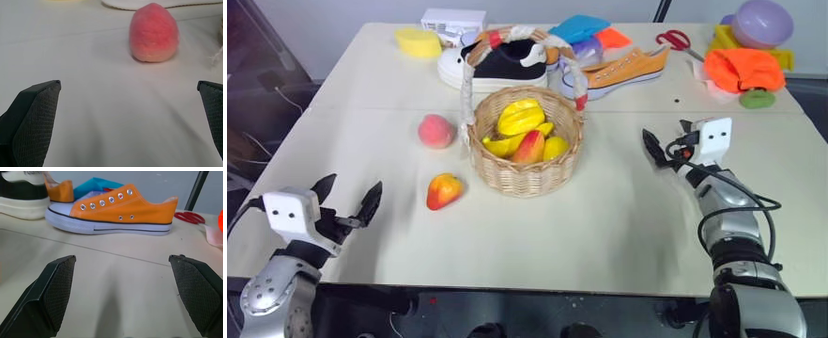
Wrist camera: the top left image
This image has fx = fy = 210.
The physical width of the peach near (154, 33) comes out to 2.2 inches.
